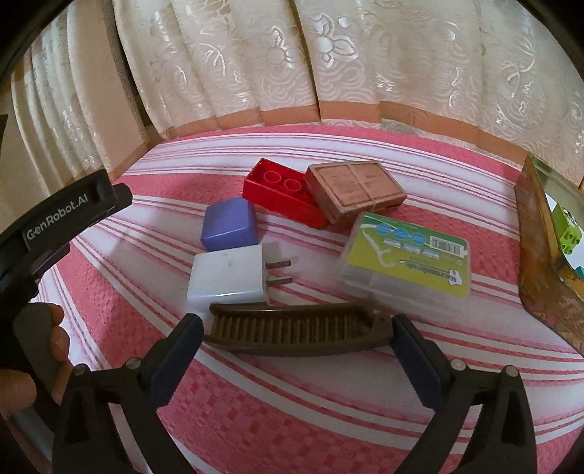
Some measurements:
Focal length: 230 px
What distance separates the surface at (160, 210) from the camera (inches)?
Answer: 8.9
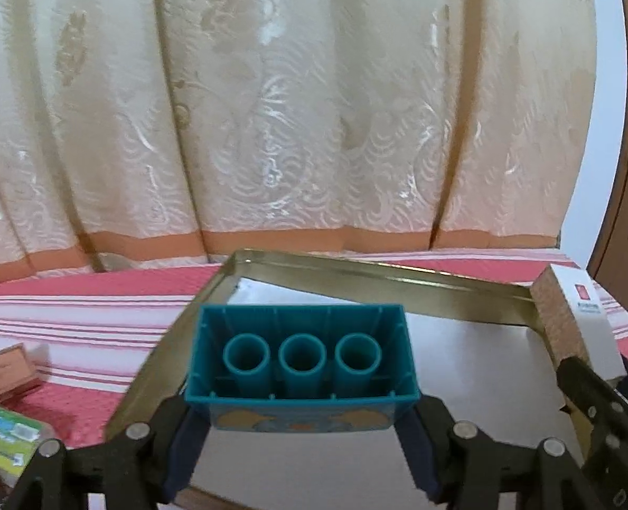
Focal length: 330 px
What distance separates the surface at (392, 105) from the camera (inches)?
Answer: 11.7
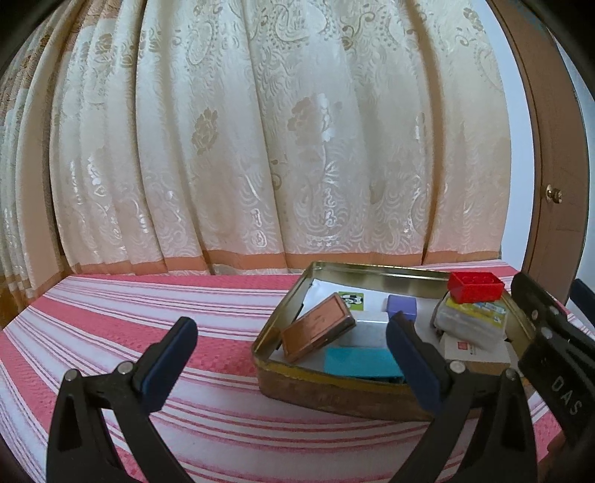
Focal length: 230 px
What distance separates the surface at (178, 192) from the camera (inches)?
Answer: 13.9
